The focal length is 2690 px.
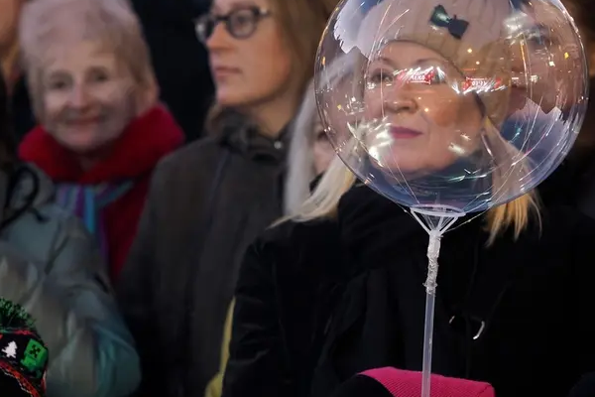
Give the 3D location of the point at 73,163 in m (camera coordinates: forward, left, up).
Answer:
(6.68, 0.55, 0.09)

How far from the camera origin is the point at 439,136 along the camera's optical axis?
14.8 feet

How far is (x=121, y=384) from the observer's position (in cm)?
651

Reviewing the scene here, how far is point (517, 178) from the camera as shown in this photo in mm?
4617

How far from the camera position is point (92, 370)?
21.4 ft

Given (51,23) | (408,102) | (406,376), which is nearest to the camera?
(408,102)

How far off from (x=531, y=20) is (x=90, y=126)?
2299 millimetres

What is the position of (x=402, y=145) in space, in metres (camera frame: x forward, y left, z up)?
(4.55, -0.18, 0.09)

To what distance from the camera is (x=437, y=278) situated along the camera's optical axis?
6022 mm

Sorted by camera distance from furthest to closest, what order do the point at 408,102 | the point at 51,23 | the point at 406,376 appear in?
1. the point at 51,23
2. the point at 406,376
3. the point at 408,102

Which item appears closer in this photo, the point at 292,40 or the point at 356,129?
the point at 356,129

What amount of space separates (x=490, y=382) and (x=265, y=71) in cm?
100

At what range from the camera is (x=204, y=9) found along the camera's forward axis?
6.56m

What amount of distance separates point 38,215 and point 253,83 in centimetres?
65

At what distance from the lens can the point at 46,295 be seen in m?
6.59

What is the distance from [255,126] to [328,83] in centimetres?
188

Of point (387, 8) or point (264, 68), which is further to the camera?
point (264, 68)

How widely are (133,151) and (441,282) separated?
99cm

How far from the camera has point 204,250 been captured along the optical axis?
653 cm

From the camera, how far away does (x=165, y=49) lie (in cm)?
659

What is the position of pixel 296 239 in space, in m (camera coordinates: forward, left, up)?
(6.36, 0.00, -0.10)

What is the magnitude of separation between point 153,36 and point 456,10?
219 cm

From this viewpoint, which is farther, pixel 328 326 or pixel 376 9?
pixel 328 326
